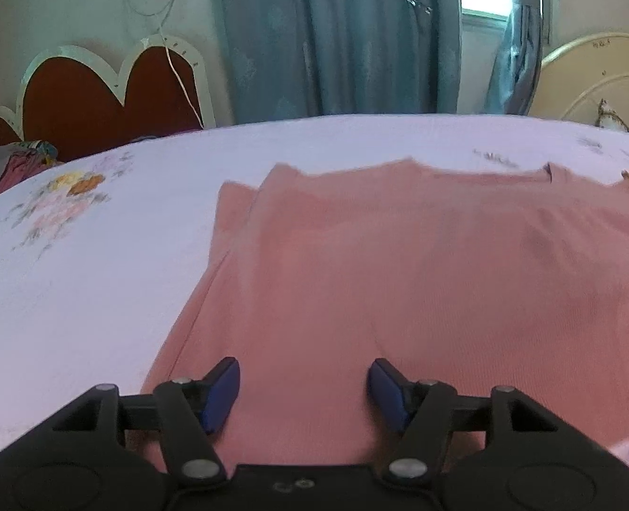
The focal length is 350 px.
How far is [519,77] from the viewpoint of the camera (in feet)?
3.418

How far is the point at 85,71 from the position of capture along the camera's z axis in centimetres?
110.3

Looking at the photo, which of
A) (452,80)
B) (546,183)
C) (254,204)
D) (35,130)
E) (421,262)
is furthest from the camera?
(35,130)

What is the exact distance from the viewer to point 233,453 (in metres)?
0.117

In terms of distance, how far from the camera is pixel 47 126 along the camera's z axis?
1201 mm

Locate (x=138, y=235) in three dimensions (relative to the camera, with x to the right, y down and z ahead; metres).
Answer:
(-0.151, -0.020, 0.276)

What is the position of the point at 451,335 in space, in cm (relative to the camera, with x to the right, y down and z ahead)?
(6.6, 3.7, 15.7)

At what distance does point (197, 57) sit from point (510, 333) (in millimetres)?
1368

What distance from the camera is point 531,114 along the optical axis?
3.821 feet

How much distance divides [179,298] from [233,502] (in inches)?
6.82

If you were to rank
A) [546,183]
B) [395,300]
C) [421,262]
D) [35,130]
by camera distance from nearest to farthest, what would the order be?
[395,300] < [421,262] < [546,183] < [35,130]

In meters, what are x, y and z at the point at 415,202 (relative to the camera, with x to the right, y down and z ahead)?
(0.077, -0.041, 0.262)

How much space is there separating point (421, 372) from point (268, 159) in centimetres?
29.9

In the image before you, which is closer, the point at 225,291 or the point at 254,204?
the point at 225,291

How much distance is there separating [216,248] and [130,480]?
196mm

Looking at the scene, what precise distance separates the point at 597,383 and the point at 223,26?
56.23 inches

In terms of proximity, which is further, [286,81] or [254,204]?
[286,81]

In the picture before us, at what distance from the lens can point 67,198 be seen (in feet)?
1.208

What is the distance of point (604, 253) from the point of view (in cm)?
20.1

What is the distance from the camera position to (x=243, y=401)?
0.446 ft

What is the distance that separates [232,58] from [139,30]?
444mm

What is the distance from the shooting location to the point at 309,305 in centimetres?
18.1

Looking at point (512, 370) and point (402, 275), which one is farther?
point (402, 275)
